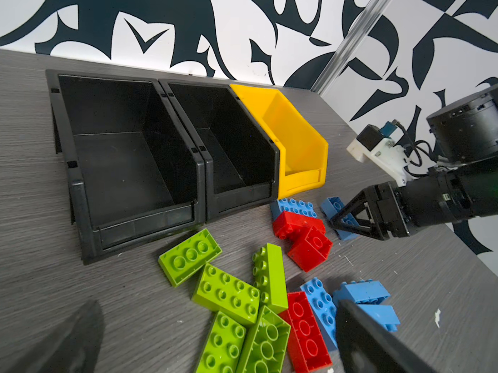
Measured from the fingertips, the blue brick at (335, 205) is 34.9 cm away.
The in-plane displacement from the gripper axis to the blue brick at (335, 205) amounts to 19.8 cm to the right and 12.0 cm down.
